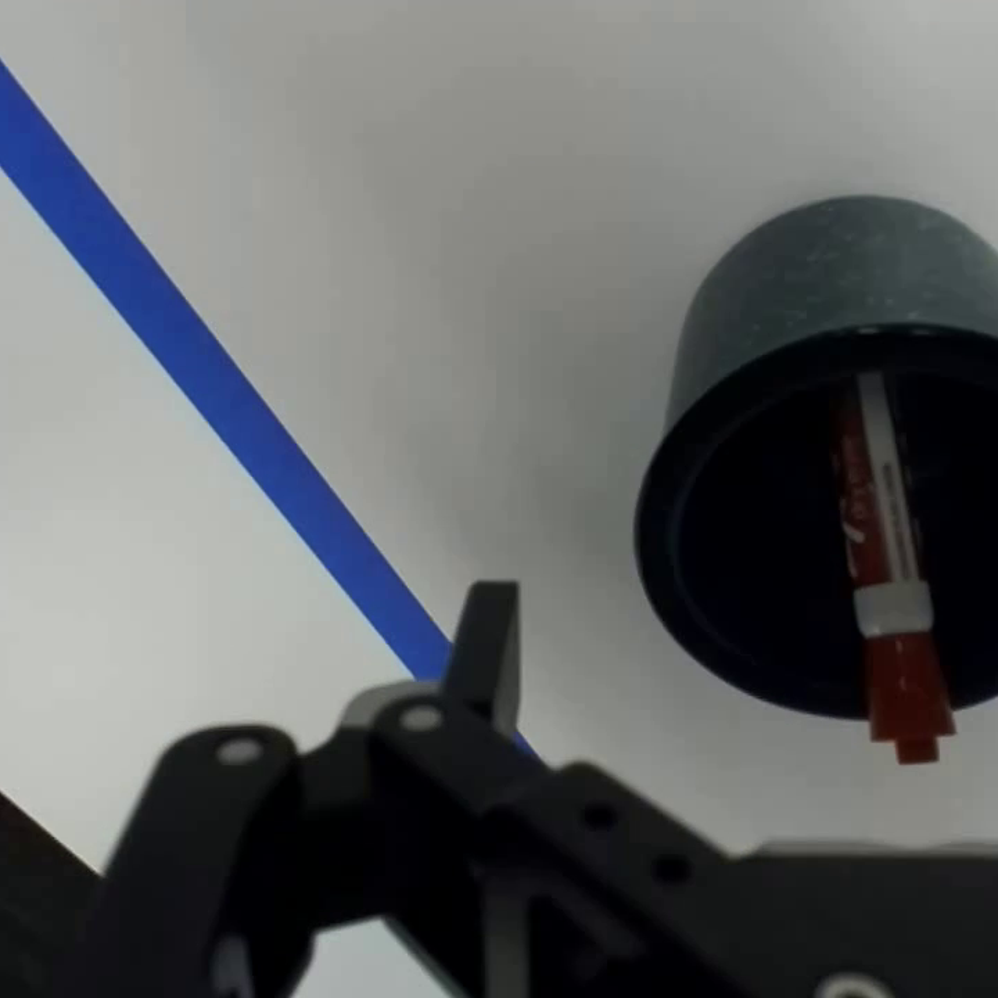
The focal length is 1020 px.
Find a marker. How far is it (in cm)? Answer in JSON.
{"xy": [887, 568], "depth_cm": 22.5}
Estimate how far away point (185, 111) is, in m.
0.272
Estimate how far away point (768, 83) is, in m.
0.247
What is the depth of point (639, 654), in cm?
36.2
